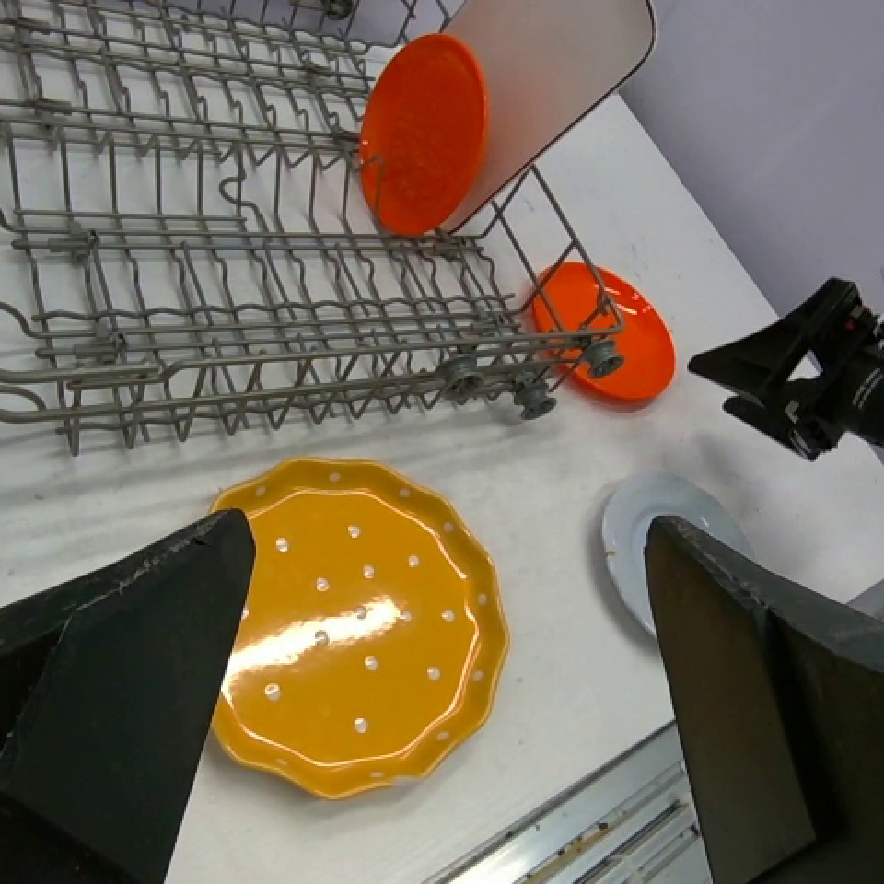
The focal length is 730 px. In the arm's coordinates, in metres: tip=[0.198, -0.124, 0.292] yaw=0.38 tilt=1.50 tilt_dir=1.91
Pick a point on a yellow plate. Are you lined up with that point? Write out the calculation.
Yellow plate: pixel (371, 643)
Spot straight below the gripper: (210, 770)
Gap right in the picture ≈ 0.075 m
Gap up in the picture ≈ 0.074 m
Picture right, in the arm's axes = (cos(yaw), sin(yaw)) = (cos(0.38), sin(0.38)) = (0.929, 0.371)
Picture up, in the arm's axes = (-sin(yaw), cos(yaw)) = (-0.371, 0.929)
Move = gap right * picture right + gap up * picture up = 0.075 * (0.929, 0.371) + 0.074 * (-0.371, 0.929) = (0.042, 0.097) m
Target = tip + move = (0.198, -0.124) + (0.042, 0.097) = (0.240, -0.027) m
Distance to move = sqrt(0.042^2 + 0.097^2) = 0.106 m
Lined up (within 0.02 m)? 0.106 >= 0.02, so no
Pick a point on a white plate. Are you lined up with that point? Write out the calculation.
White plate: pixel (651, 496)
Spot straight below the gripper: (210, 770)
Gap right in the picture ≈ 0.289 m
Gap up in the picture ≈ 0.222 m
Picture right, in the arm's axes = (cos(yaw), sin(yaw)) = (cos(0.38), sin(0.38)) = (0.929, 0.371)
Picture up, in the arm's axes = (-sin(yaw), cos(yaw)) = (-0.371, 0.929)
Move = gap right * picture right + gap up * picture up = 0.289 * (0.929, 0.371) + 0.222 * (-0.371, 0.929) = (0.186, 0.313) m
Target = tip + move = (0.198, -0.124) + (0.186, 0.313) = (0.384, 0.189) m
Distance to move = sqrt(0.186^2 + 0.313^2) = 0.364 m
Lined up (within 0.02 m)? 0.364 >= 0.02, so no
